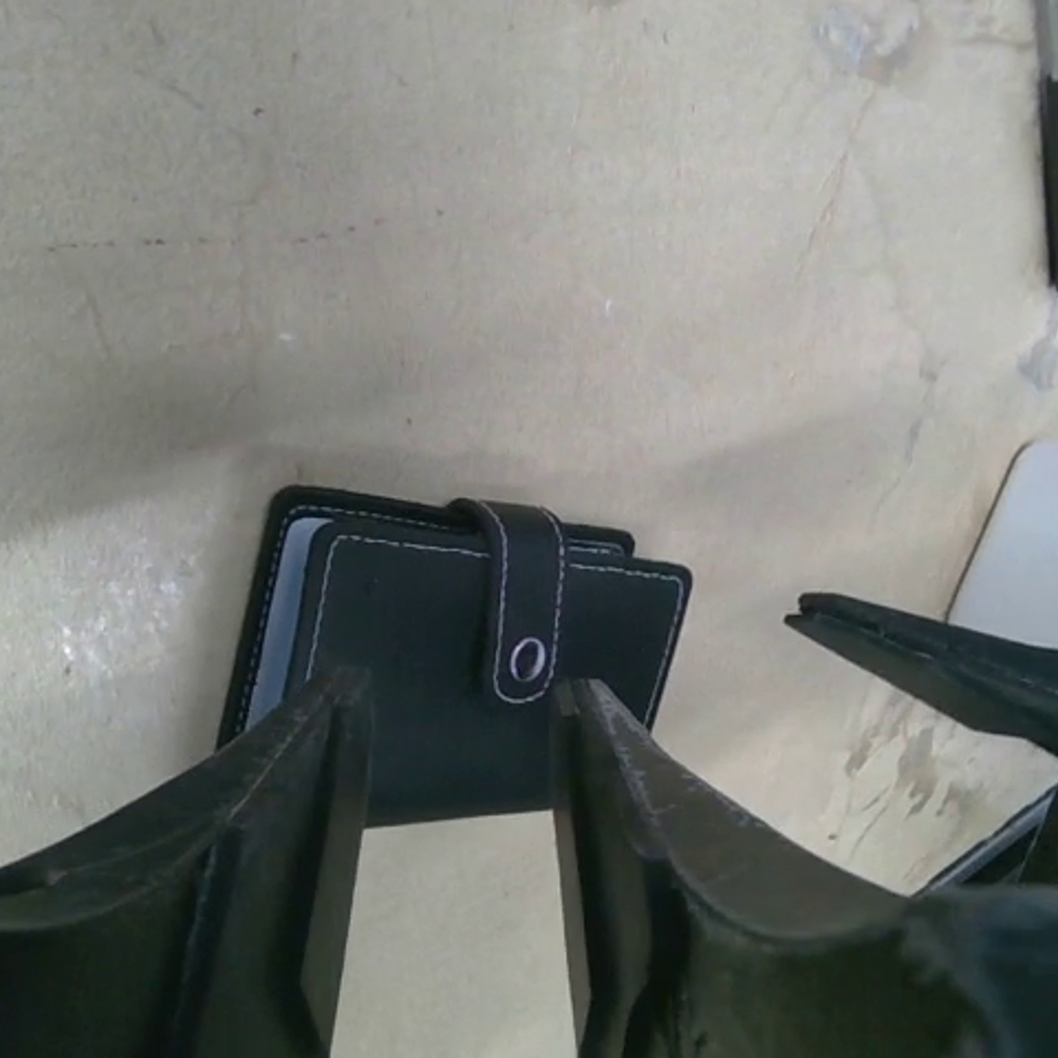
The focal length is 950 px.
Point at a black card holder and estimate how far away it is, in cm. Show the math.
Position in the image: (479, 600)
Endpoints: (418, 820), (490, 504)
Apparent size = √((490 - 418)² + (820 - 504)²) = 324 px
Actual size ≈ 7.3 cm
Depth = focal length × actual size / apparent size = 950 × 7.3 / 324 = 21.4 cm
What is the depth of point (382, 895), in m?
0.248
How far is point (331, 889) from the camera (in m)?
0.119
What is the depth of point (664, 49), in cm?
22.1
